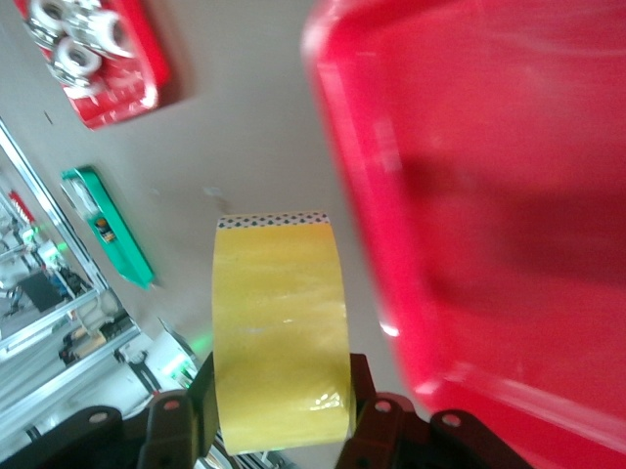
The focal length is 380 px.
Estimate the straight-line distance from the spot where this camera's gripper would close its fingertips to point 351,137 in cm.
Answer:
14.8

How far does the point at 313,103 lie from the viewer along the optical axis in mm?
285

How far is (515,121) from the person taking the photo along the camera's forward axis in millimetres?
193

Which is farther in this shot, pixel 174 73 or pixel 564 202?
pixel 174 73

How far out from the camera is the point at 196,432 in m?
0.12

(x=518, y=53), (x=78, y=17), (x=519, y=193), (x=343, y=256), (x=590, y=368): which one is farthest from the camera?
(x=78, y=17)

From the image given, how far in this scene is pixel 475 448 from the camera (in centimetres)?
9.5

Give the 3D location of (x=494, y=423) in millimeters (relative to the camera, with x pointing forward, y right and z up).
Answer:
(294, 141, -147)

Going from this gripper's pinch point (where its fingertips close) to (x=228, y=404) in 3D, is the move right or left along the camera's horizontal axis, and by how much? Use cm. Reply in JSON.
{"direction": "left", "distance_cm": 2.1}

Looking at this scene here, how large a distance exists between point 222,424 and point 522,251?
19.2cm

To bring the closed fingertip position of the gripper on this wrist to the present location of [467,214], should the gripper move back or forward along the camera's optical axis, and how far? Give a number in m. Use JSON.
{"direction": "forward", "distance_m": 0.077}

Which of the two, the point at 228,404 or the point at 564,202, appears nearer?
the point at 228,404

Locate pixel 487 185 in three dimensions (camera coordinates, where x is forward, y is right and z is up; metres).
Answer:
(0.221, 0.101, 0.030)

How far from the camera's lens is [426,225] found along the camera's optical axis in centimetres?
26.7

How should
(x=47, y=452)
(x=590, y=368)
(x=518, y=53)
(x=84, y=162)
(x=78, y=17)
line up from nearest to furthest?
(x=47, y=452)
(x=518, y=53)
(x=590, y=368)
(x=78, y=17)
(x=84, y=162)

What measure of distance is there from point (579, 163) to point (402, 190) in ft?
0.35

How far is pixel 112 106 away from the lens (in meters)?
0.55

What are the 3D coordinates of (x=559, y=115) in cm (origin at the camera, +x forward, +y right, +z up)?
(17.8, 11.6, 5.7)

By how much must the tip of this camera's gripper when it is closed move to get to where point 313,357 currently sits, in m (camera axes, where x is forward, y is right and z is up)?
(-0.023, 0.010, 0.015)

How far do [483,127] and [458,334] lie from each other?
169mm

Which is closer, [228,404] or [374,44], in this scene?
[228,404]

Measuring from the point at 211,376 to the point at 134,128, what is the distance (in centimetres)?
51.8

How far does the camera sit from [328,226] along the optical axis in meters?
0.16

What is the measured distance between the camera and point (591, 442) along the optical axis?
0.26 metres

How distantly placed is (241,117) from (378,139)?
0.16 metres

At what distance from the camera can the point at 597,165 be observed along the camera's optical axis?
17.8cm

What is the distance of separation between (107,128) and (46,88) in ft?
0.88
